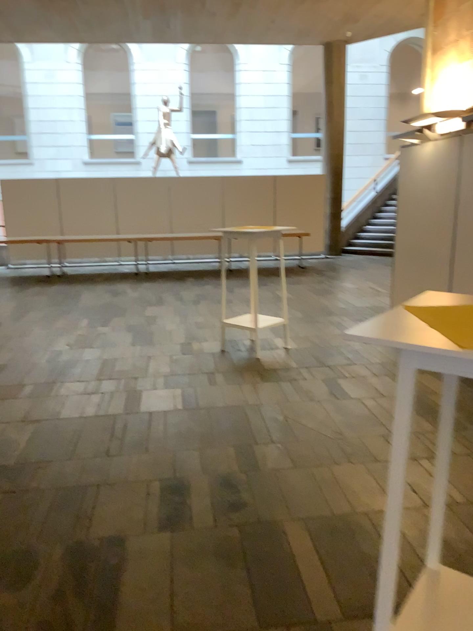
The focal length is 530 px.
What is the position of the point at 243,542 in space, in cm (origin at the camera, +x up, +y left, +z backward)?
(-100, -3, -230)

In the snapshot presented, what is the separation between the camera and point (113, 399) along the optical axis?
3938mm

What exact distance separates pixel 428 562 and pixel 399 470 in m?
0.64

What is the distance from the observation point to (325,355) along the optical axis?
4.89 m

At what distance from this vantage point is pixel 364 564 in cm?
215

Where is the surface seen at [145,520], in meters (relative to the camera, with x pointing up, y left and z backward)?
(-0.97, 0.43, -2.46)

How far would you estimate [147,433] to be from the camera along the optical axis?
335 centimetres

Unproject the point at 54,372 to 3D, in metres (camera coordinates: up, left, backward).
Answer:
(-0.51, 1.59, -4.55)

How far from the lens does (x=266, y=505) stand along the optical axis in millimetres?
2566

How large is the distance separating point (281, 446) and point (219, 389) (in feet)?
3.47

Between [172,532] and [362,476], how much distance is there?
106 centimetres

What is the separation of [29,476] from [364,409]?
2194 millimetres

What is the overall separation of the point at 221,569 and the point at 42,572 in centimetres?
73

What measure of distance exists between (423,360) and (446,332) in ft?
0.50

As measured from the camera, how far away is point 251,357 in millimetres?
4809

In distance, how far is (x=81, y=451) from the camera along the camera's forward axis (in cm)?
314

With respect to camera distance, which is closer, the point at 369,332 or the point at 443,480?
the point at 369,332

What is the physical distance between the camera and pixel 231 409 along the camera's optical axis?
3.72 meters

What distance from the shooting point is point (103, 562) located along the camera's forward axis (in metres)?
2.18
